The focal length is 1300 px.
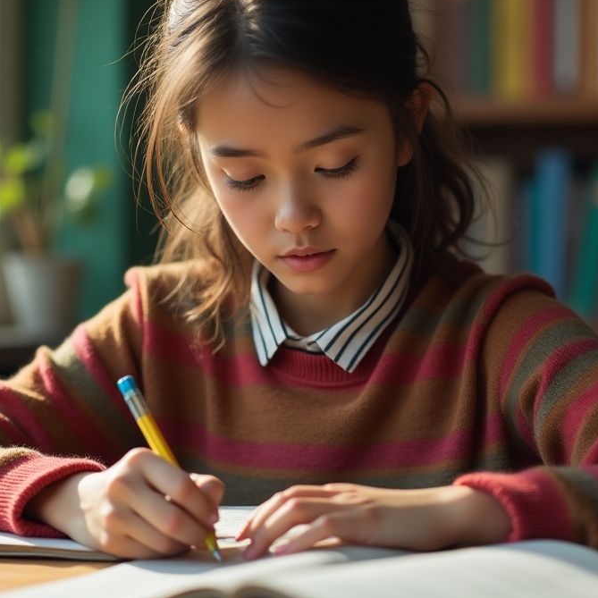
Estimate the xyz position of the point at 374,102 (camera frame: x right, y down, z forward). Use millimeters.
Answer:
(69, -180, 1186)

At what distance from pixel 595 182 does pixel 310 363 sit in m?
1.41

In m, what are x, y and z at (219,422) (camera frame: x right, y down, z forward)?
(-0.08, 0.13, 1.34)

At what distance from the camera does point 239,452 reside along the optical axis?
1.31 metres

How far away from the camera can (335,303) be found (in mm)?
1375

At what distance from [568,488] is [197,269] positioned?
64 centimetres

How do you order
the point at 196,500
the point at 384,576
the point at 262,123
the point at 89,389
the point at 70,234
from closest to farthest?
the point at 384,576
the point at 196,500
the point at 262,123
the point at 89,389
the point at 70,234

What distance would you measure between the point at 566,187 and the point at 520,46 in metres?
0.30

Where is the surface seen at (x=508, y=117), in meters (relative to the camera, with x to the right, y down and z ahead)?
(0.42, -0.36, 2.60)

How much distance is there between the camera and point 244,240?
1212mm

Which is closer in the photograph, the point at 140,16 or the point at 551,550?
the point at 551,550

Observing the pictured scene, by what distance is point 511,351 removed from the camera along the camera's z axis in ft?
4.05

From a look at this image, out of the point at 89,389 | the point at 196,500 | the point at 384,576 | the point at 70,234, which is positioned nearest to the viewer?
the point at 384,576

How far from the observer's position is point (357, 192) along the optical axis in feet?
3.80

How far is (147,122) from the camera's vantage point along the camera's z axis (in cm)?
140

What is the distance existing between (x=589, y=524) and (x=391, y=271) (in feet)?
1.75

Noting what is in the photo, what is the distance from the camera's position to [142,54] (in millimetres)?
2292

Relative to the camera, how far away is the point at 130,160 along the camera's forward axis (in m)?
2.21

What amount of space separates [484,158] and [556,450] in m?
1.62

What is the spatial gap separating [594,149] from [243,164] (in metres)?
1.75

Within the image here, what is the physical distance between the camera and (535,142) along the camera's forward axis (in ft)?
9.21

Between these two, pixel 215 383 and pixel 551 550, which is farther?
pixel 215 383

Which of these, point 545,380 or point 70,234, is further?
point 70,234
